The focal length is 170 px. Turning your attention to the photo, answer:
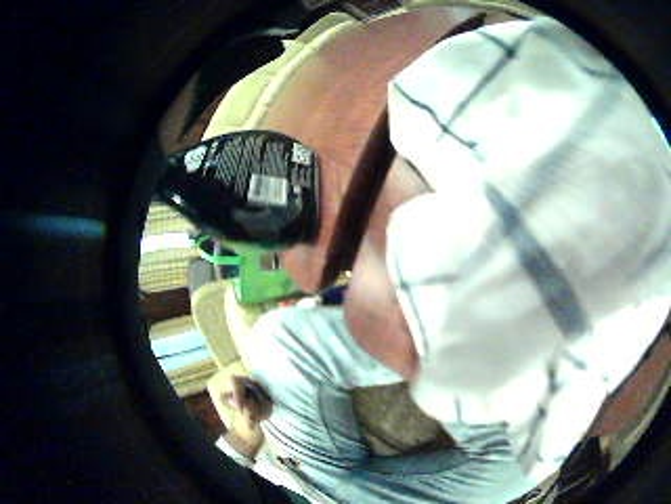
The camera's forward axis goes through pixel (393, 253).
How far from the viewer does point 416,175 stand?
0.097 meters

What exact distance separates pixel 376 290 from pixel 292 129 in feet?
0.685

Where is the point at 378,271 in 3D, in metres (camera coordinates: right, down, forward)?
(-0.010, 0.012, 0.115)

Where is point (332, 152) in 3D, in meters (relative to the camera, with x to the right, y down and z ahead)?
(-0.044, -0.074, 0.106)

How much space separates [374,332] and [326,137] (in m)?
0.159

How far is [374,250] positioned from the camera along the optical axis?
0.377 ft

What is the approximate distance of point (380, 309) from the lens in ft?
0.386

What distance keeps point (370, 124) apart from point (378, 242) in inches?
3.13

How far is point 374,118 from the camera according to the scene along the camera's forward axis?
0.088m

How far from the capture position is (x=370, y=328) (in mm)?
124

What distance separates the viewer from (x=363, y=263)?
0.120 meters

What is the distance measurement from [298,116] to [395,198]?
0.599ft

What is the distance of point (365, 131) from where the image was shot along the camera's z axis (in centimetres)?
9.1

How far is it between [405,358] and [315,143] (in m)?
0.187

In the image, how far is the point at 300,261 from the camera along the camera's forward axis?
131 mm

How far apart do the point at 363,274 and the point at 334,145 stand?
97 mm

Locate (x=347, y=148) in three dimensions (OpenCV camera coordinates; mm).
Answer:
(-31, -71, 99)

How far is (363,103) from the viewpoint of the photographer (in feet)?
0.302
